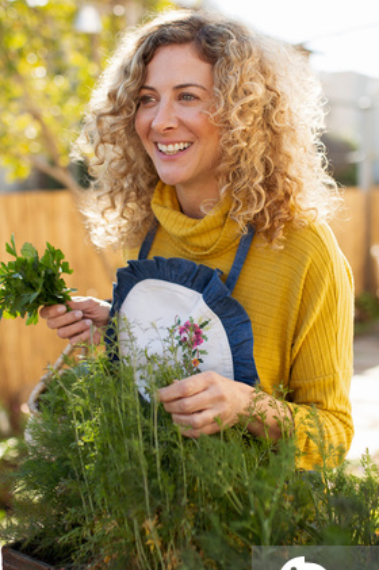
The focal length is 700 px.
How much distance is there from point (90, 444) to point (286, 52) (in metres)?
0.94

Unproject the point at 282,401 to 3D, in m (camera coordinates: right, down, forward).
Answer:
(0.15, 0.19, 1.18)

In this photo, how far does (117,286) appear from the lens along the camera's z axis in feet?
4.62

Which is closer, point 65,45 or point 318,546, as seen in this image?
point 318,546

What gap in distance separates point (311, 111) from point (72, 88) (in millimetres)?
3700

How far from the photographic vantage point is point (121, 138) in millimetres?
1606

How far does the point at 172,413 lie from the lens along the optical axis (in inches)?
40.4

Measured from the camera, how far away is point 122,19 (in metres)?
4.52

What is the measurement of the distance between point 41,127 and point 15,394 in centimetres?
191

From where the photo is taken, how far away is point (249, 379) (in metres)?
1.23

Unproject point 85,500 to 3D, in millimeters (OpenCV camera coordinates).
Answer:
(-153, 317, 1073)

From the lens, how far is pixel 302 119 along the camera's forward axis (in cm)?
148

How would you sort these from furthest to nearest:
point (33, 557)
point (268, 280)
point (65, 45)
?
point (65, 45) > point (268, 280) > point (33, 557)

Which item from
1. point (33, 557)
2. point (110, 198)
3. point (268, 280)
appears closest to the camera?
point (33, 557)

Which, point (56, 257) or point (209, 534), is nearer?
point (209, 534)

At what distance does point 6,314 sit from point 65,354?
0.13m

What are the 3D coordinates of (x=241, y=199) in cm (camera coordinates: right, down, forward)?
(10, -17, 136)

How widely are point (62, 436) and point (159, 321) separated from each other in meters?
0.29

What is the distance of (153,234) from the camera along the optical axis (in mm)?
1573

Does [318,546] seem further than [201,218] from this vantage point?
No

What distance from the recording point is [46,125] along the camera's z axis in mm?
4552

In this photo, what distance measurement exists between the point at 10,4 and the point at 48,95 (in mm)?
838

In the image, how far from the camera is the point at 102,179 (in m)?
1.71
